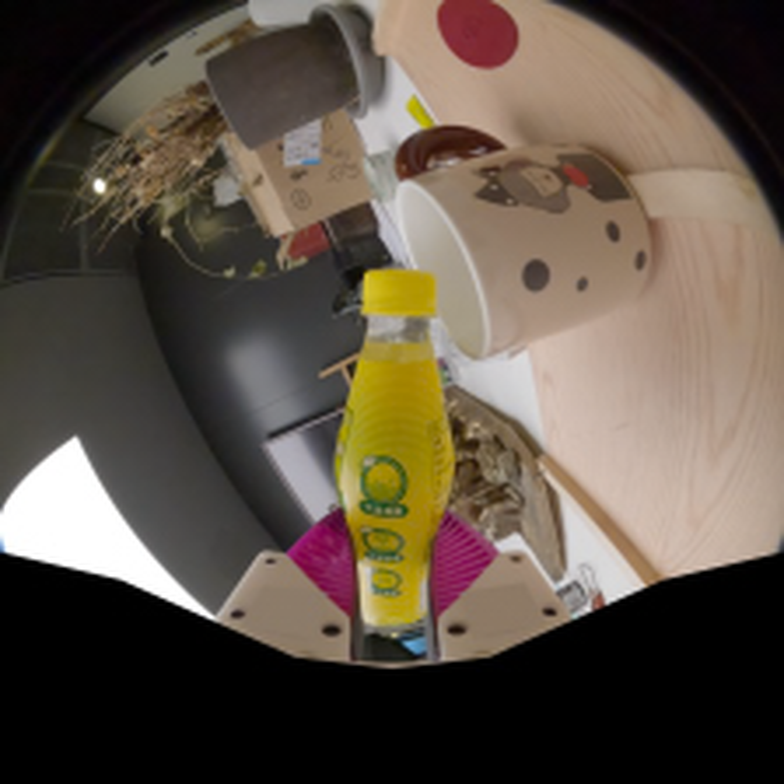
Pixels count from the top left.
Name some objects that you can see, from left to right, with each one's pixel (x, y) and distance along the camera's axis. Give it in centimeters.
1. cardboard box: [281, 197], 53.3 cm
2. brown glossy bowl: [439, 145], 12.7 cm

